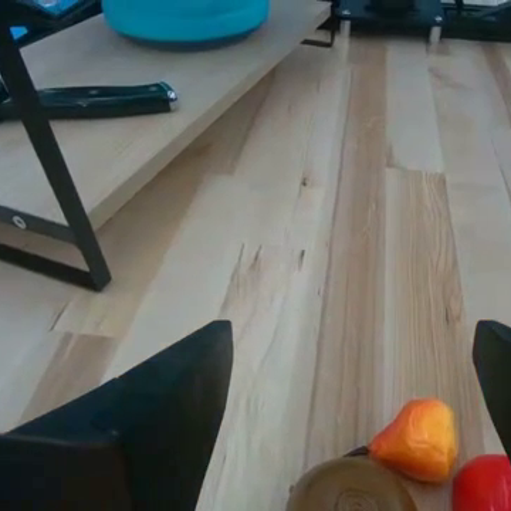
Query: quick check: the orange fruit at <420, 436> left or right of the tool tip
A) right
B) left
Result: A
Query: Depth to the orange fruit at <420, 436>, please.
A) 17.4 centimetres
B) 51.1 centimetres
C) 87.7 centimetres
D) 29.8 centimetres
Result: A
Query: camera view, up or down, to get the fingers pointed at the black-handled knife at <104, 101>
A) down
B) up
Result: B
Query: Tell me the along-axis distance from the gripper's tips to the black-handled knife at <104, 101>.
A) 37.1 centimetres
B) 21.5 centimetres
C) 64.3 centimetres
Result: B
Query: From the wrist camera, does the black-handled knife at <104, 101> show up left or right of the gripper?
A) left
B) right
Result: A
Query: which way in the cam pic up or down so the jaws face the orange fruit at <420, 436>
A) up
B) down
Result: B
